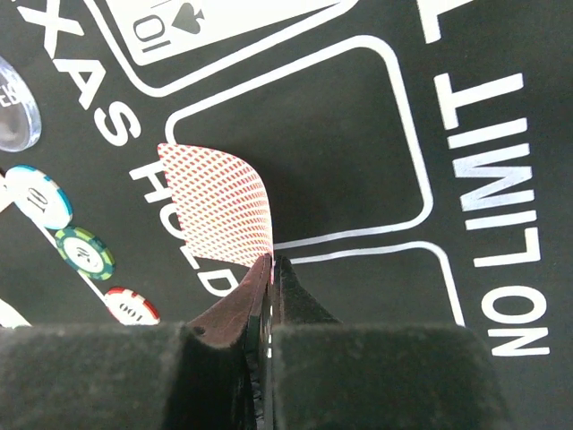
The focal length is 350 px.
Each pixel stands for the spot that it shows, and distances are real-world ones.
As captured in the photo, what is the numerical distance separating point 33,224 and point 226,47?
0.582ft

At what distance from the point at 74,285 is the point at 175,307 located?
0.082 meters

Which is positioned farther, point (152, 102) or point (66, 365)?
point (152, 102)

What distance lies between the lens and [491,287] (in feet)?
0.460

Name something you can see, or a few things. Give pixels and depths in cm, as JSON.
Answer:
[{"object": "mat", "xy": [501, 269], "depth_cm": 13.4}]

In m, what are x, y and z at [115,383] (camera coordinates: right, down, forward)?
(-0.015, 0.014, 0.030)

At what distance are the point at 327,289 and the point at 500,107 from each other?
104mm

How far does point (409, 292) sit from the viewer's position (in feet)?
0.506

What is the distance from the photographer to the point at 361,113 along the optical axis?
0.383ft

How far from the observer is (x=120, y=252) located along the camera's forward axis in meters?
0.202

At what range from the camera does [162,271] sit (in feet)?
0.659

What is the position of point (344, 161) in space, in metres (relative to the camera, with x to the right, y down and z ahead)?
(0.020, -0.020, 0.128)

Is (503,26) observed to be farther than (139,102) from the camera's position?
No

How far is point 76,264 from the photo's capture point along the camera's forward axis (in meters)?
0.221

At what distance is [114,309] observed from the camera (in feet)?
0.785

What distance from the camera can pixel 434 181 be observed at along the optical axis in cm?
12.2

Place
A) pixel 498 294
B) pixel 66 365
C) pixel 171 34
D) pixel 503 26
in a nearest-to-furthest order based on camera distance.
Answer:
1. pixel 66 365
2. pixel 503 26
3. pixel 171 34
4. pixel 498 294

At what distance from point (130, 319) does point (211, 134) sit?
16.4 centimetres
